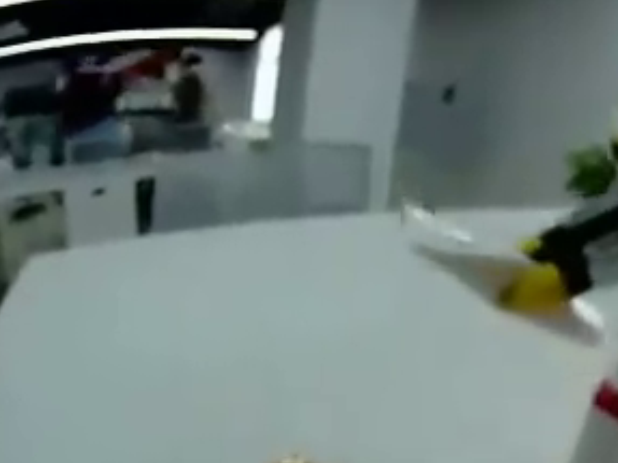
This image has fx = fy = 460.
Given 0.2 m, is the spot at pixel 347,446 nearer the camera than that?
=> nope
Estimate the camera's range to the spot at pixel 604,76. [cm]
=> 213.8
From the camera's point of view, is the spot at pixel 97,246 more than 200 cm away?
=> nope
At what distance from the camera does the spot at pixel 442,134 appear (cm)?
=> 325.8
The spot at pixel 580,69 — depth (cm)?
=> 226.2
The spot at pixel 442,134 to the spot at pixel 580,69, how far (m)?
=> 1.180
